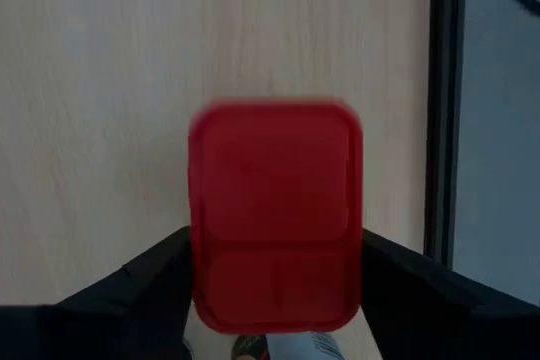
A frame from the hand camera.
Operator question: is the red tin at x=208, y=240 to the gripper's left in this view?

yes

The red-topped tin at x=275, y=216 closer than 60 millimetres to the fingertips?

yes

